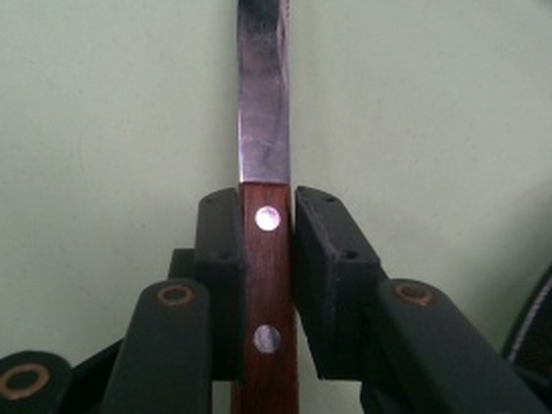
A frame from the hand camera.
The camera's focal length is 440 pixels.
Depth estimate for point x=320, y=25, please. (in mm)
Around 146mm
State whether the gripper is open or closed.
The gripper is partly open, with the handle between its jaws.
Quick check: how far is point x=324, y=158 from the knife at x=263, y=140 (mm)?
Around 39mm
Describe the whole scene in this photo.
A knife with a shiny metal blade and a reddish-brown handle points away from the camera over a plain, pale green surface. The black jaws of a gripper sit on either side of its handle. Part of a dark object shows at the right edge.
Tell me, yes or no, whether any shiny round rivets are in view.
Yes, two are visible.
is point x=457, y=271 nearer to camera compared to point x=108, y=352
No
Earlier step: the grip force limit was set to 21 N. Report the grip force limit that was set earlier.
21 N
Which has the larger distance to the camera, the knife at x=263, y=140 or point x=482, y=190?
Point x=482, y=190
